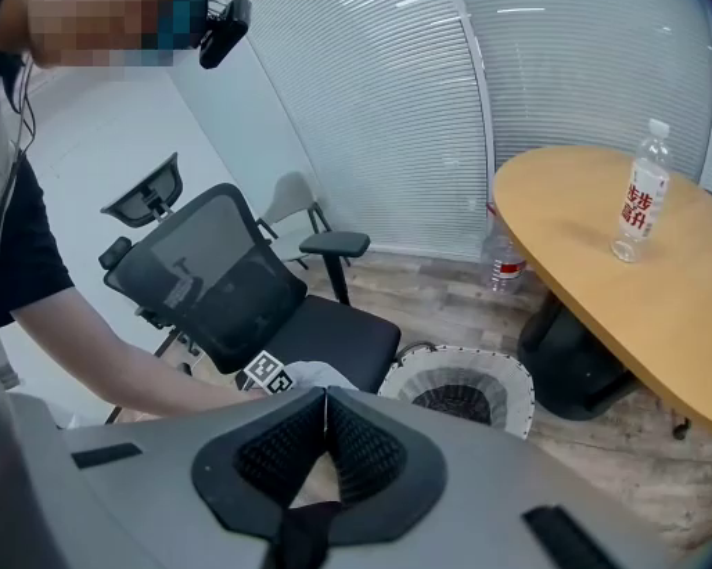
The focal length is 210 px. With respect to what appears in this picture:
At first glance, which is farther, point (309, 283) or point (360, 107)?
point (309, 283)

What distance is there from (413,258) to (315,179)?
3.033 feet

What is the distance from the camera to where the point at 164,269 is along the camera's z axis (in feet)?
1.771

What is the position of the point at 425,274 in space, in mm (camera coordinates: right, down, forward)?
(461, -64, 1360)

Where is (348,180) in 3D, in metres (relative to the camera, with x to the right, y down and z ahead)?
(-0.041, -0.696, 1.320)

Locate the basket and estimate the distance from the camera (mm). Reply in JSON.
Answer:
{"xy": [514, 399], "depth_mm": 489}

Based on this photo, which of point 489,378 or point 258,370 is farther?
point 489,378

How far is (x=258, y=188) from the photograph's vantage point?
1.796m

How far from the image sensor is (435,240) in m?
1.355

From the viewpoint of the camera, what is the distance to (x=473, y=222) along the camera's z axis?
112.9 centimetres

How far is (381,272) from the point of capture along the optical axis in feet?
4.958

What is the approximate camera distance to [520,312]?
3.191 feet

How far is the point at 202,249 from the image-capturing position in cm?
61.9

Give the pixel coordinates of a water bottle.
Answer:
(639, 211)

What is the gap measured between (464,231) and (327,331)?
1025 millimetres

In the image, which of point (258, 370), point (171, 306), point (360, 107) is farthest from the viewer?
point (360, 107)

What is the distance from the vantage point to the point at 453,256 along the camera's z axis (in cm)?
135.4

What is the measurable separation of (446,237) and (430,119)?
0.700 meters

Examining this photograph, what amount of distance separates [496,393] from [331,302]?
67.8 centimetres
